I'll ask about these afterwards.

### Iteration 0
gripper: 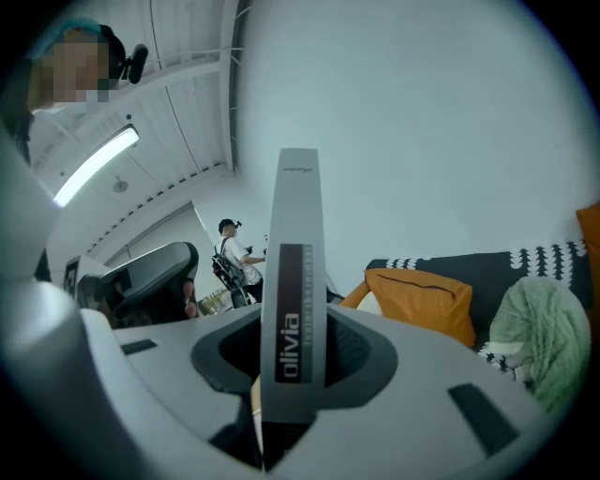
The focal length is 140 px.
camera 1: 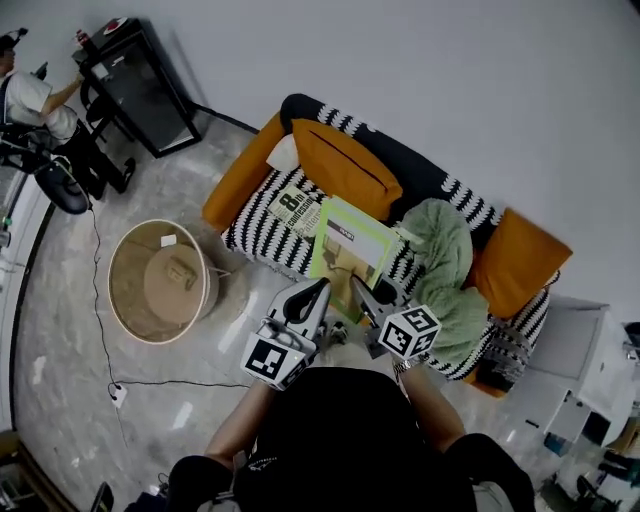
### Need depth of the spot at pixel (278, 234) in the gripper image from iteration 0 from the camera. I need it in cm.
8.9 centimeters


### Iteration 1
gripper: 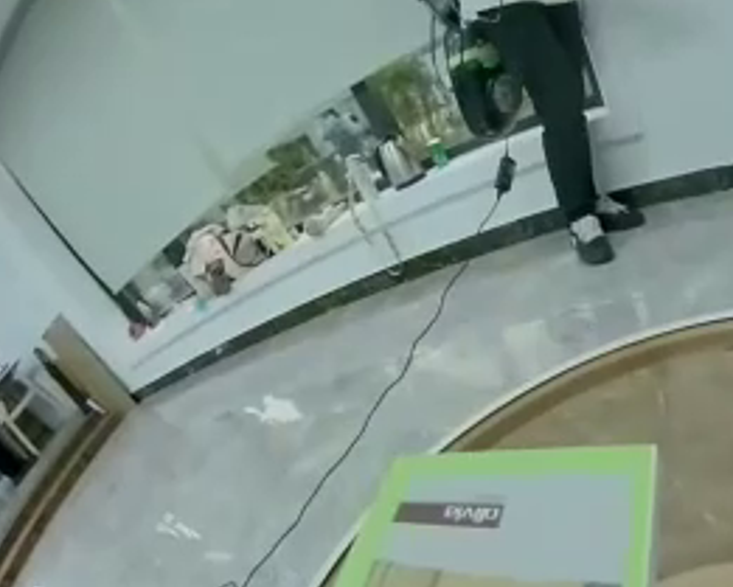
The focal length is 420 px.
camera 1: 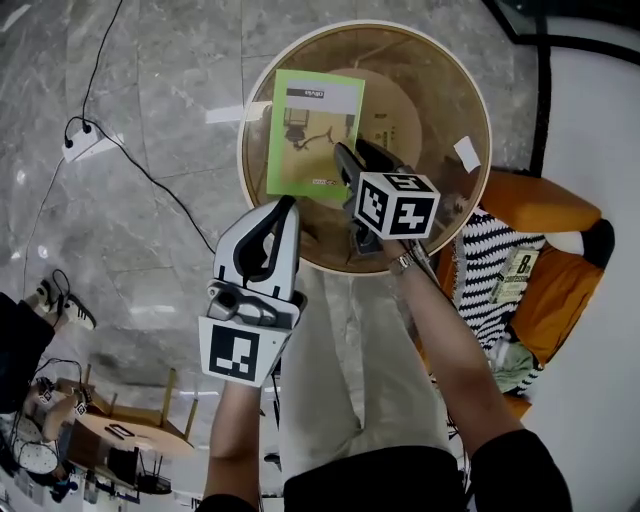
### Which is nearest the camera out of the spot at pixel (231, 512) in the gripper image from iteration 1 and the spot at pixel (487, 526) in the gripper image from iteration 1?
The spot at pixel (487, 526) in the gripper image from iteration 1

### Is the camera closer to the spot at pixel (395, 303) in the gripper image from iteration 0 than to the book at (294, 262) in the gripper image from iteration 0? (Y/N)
N

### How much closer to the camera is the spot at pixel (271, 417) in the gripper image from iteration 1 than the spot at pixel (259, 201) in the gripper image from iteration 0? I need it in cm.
76.3 centimeters

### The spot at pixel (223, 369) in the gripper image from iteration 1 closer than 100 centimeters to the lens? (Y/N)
N

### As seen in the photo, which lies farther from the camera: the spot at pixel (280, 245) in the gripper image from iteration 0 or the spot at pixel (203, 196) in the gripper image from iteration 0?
The spot at pixel (203, 196) in the gripper image from iteration 0

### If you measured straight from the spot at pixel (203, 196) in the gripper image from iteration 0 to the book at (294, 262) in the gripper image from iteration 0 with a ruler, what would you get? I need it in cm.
290.9 centimeters

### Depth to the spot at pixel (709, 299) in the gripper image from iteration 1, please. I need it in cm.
86.2 centimeters

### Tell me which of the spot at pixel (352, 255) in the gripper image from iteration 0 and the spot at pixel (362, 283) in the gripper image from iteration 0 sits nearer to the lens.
The spot at pixel (362, 283) in the gripper image from iteration 0

